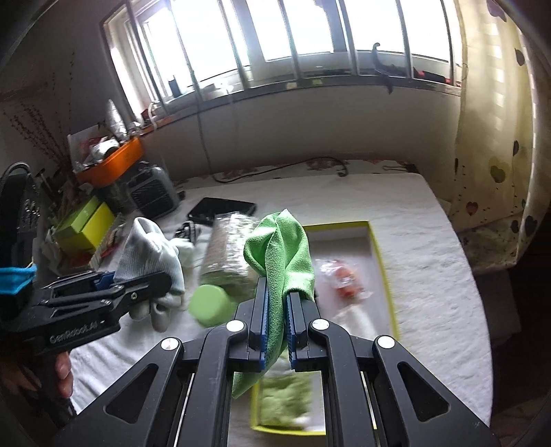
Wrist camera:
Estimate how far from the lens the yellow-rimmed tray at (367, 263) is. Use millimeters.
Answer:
282 millimeters.
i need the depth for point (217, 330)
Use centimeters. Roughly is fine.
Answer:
8 centimeters.
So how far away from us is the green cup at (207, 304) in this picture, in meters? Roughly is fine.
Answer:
0.23 meters.
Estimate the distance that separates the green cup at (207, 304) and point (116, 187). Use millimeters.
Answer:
599 millimeters.
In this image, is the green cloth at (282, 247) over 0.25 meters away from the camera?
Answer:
Nope.
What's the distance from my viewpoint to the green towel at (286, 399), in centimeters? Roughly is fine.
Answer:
16 centimeters.
